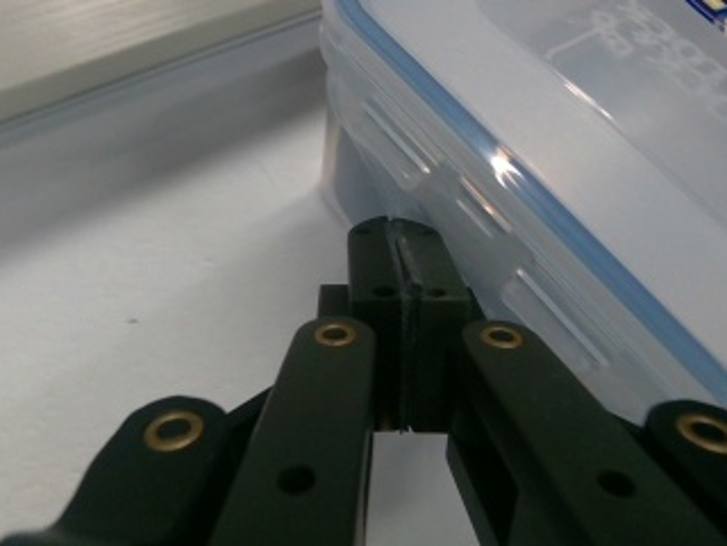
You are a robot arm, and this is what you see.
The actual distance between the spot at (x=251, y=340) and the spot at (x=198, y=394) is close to 0.7 inches.
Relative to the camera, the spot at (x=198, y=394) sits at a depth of 4.8 inches.
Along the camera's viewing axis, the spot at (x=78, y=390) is 4.6 inches out.
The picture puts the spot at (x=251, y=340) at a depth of 5.1 inches.
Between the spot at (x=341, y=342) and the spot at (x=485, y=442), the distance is 1.0 inches.
